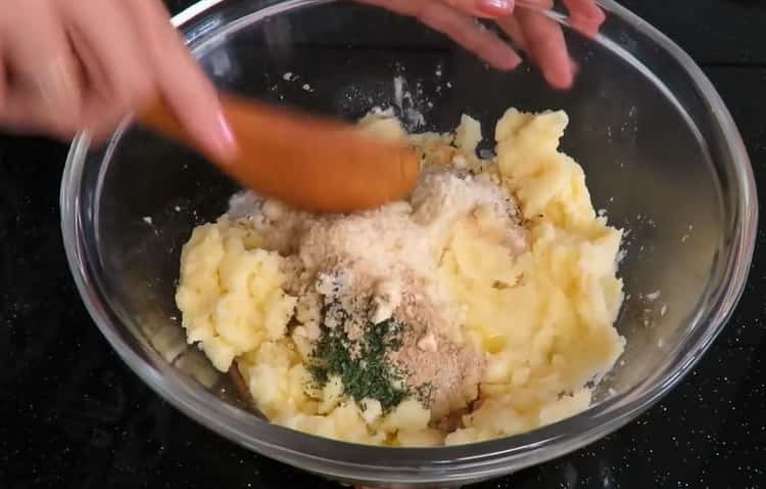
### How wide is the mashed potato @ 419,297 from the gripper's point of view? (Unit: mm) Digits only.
157

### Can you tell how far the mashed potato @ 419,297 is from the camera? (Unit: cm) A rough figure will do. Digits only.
50

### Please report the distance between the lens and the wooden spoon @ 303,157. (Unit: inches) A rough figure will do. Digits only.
20

